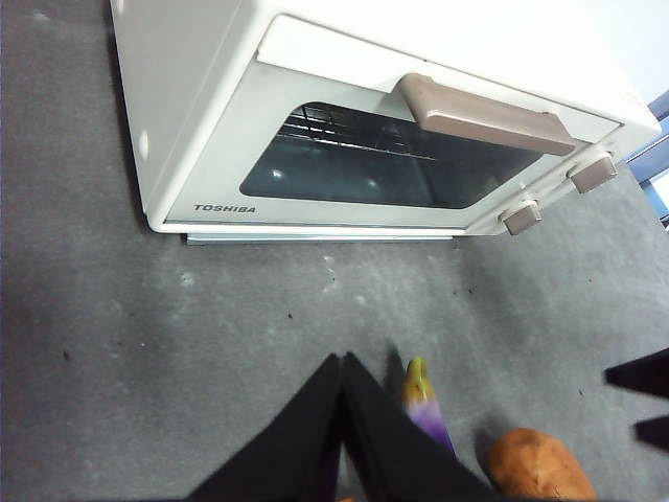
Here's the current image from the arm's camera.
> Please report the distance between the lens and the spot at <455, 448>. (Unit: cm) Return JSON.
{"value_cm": 38.5}
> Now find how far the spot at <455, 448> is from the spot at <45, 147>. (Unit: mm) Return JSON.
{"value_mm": 374}
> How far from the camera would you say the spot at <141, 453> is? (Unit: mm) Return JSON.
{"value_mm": 265}
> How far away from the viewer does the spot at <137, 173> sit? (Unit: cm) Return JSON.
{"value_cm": 31.3}
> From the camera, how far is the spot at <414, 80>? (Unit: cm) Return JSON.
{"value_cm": 23.3}
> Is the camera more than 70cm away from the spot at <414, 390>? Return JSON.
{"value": false}
